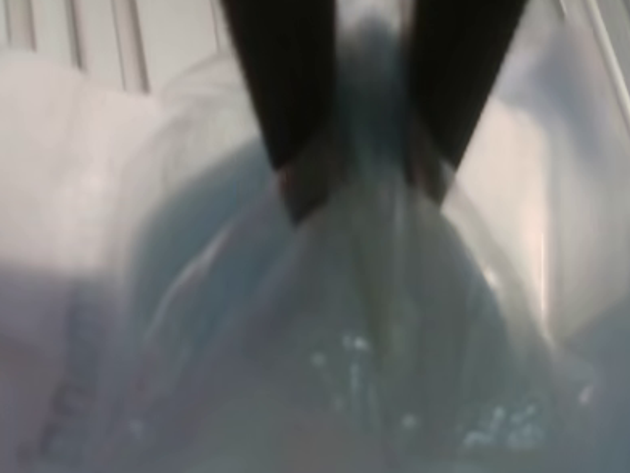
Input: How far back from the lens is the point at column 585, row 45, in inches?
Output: It's roughly 18.2in from the lens.
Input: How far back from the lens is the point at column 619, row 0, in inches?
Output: It's roughly 19.0in from the lens.
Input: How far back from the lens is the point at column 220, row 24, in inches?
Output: It's roughly 16.1in from the lens.
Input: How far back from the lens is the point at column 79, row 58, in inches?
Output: It's roughly 15.1in from the lens.
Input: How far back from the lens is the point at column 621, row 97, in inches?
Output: It's roughly 17.8in from the lens.
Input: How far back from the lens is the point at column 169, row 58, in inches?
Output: It's roughly 15.6in from the lens.
